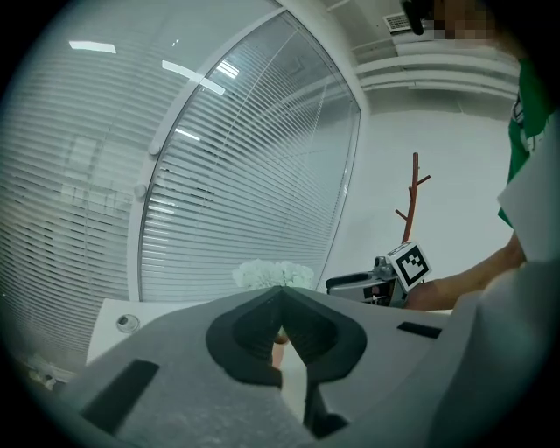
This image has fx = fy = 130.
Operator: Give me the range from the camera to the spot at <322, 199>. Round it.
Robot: Roughly 81 centimeters
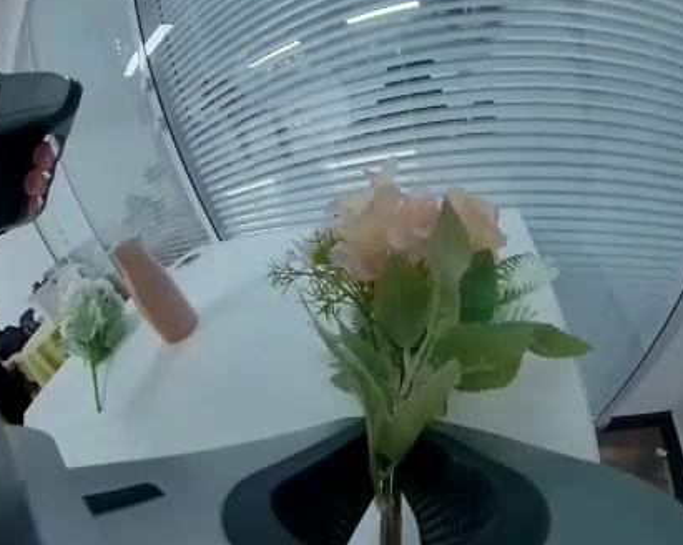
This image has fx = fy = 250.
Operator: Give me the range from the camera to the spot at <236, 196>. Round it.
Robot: Roughly 59 centimeters
